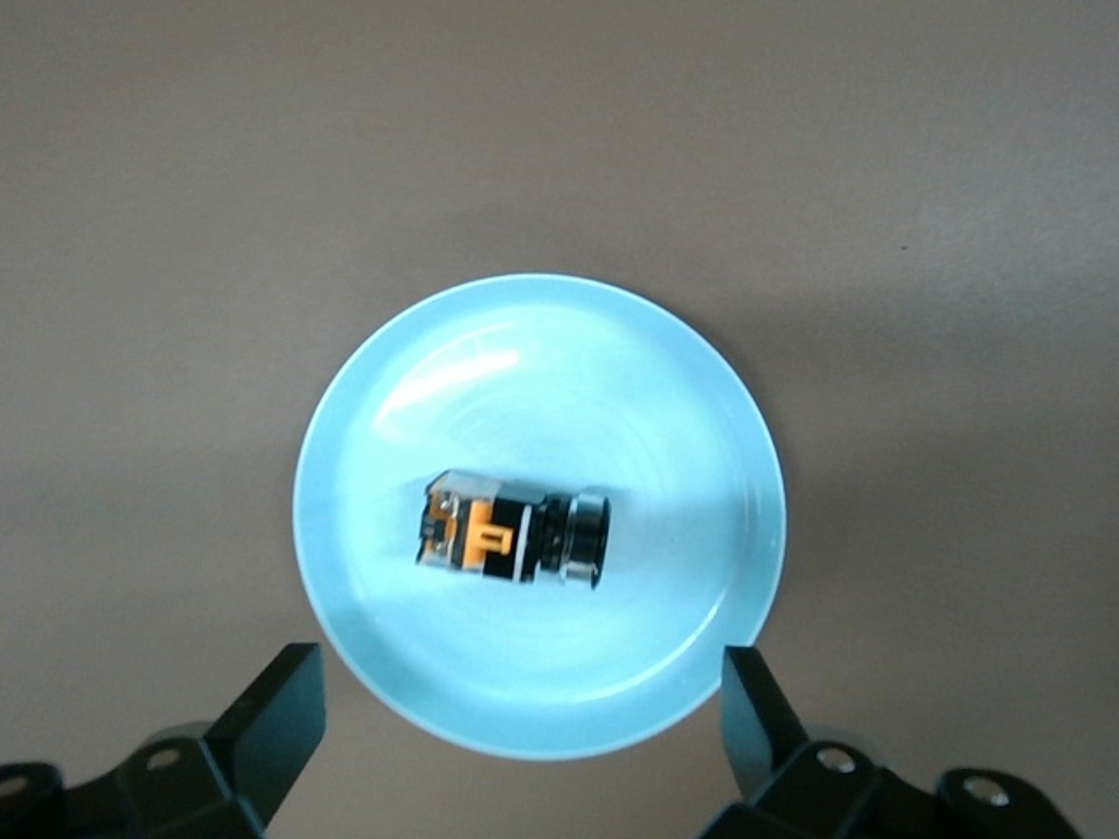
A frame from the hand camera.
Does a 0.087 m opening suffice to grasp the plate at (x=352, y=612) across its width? Nope
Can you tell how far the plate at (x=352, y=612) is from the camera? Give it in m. 0.270
